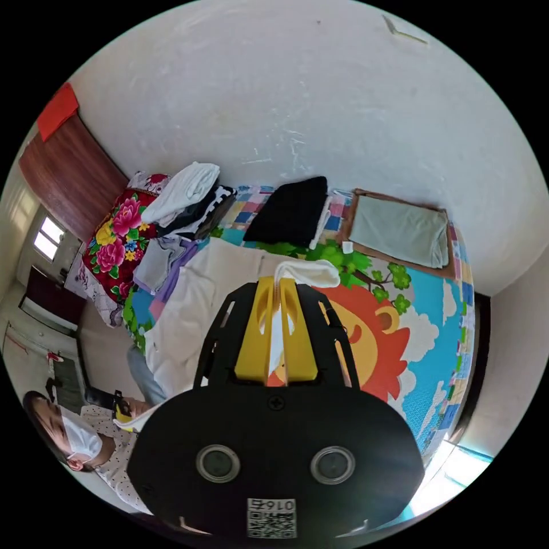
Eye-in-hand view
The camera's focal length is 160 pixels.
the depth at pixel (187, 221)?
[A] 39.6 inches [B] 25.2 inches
B
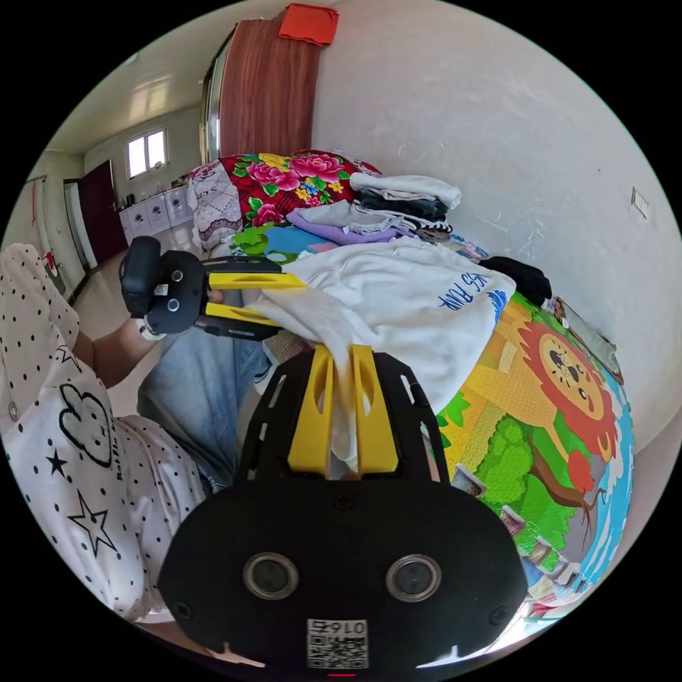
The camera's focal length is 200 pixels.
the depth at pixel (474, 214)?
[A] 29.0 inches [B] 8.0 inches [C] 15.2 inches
A
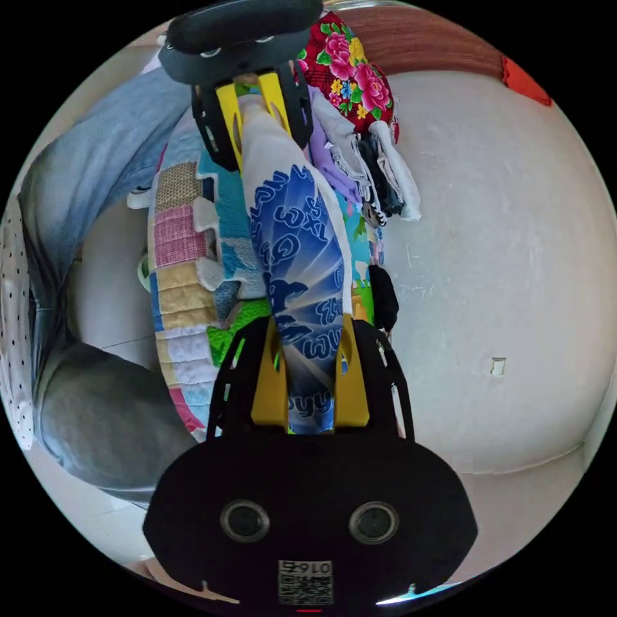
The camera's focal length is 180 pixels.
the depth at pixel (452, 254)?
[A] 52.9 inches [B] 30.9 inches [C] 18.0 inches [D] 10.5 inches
B
